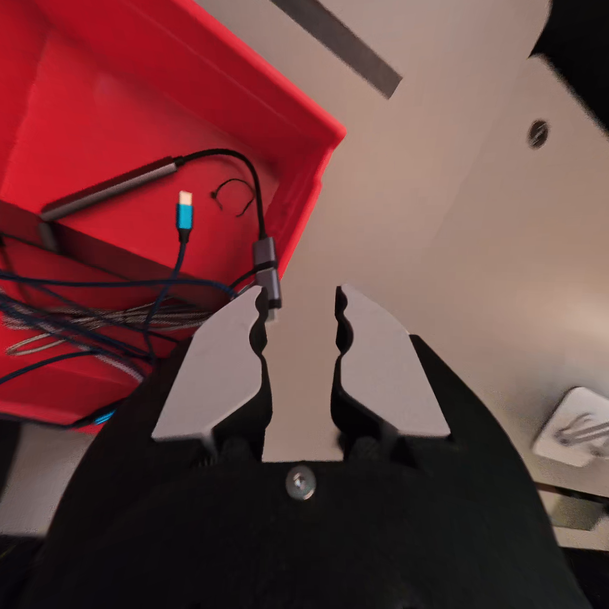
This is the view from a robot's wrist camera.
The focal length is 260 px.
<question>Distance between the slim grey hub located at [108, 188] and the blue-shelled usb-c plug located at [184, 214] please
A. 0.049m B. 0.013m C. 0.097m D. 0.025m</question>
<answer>C</answer>
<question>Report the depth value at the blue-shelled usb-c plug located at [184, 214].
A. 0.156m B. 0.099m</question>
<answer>A</answer>
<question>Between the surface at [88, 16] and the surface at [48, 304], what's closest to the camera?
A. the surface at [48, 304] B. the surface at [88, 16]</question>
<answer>B</answer>
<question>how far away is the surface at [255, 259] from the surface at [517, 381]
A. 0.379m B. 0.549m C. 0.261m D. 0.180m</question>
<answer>B</answer>
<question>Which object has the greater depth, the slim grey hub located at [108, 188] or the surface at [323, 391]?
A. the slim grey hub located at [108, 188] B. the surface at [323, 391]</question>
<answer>B</answer>
